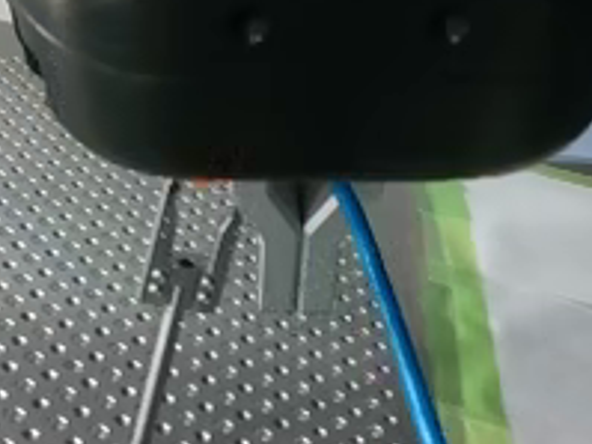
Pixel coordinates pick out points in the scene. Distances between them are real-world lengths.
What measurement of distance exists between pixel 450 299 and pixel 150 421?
0.891 feet

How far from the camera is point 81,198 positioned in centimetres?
57.7

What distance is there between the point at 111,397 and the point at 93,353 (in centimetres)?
3.3

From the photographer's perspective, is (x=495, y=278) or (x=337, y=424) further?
(x=495, y=278)

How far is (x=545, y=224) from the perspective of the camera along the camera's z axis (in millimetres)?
735

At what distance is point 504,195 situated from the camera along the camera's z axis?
755 millimetres

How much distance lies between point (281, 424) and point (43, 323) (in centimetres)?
13.7

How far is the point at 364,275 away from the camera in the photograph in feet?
1.942

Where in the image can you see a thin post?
(147, 397)

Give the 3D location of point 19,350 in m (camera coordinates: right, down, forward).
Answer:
(-0.140, 0.065, 0.449)

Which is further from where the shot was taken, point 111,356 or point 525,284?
point 525,284

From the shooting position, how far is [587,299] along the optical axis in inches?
25.94

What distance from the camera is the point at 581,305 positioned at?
65.1cm

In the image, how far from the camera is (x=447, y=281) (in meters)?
0.617

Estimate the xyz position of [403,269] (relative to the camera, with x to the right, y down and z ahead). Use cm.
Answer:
(7.2, 3.2, 61.3)

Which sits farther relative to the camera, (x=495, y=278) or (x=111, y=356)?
(x=495, y=278)

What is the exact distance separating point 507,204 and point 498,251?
8.2cm

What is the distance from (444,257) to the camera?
25.20 inches
